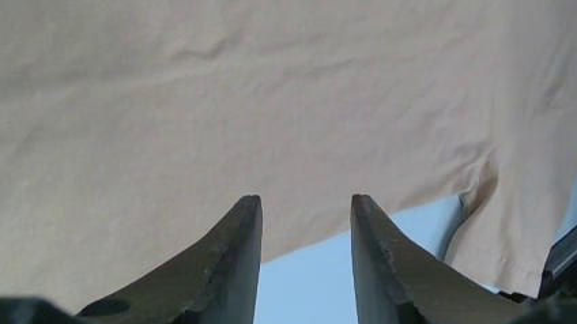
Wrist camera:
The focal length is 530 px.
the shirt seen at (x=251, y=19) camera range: 26.7 cm
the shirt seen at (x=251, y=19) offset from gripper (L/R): left 2.7 cm
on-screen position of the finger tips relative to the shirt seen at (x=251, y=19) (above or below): below
